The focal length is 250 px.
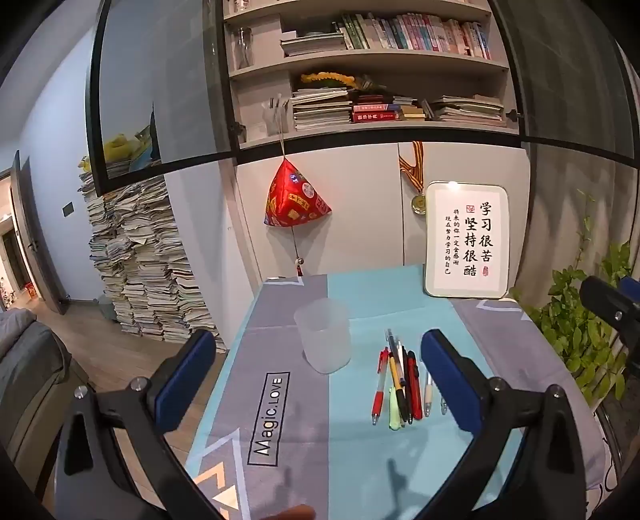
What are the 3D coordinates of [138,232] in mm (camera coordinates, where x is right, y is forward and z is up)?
(-859, 909, 135)

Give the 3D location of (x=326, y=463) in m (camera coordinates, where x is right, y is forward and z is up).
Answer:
(0.005, 0.218, -0.239)

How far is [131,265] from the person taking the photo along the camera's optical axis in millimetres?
1020

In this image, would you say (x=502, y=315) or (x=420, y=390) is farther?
(x=502, y=315)

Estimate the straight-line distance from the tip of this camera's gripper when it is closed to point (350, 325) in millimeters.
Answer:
335

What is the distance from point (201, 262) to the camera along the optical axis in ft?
2.714

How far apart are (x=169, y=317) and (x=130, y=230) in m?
0.503

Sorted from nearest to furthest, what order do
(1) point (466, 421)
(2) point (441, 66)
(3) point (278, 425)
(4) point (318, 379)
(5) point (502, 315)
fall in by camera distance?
(1) point (466, 421)
(3) point (278, 425)
(4) point (318, 379)
(5) point (502, 315)
(2) point (441, 66)

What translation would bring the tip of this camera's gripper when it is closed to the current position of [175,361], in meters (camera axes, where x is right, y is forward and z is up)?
(-0.056, -0.055, -0.004)

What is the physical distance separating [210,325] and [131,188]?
0.755 m

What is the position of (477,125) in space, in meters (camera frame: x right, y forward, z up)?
(0.527, 0.612, 0.461)

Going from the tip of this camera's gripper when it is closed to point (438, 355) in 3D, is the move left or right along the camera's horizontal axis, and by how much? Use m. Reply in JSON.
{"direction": "right", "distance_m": 0.049}

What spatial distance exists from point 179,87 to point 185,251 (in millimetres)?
591

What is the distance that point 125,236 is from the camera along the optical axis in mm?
931

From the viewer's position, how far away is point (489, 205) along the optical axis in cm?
42.3

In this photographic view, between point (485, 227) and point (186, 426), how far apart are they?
120.3 cm

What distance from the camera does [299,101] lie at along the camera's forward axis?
0.685 m

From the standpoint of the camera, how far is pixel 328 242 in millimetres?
823

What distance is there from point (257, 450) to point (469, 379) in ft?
0.968

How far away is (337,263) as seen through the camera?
857 millimetres

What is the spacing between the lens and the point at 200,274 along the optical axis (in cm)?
85.1

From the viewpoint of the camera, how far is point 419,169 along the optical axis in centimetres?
67.9

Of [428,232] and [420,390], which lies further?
[428,232]

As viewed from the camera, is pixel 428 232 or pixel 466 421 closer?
pixel 466 421

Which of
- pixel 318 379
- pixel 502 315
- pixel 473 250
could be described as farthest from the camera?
pixel 473 250

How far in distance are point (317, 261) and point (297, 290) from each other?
11.19 inches

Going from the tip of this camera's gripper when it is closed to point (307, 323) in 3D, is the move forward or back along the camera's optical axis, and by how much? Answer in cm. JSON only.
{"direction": "forward", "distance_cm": 22.9}
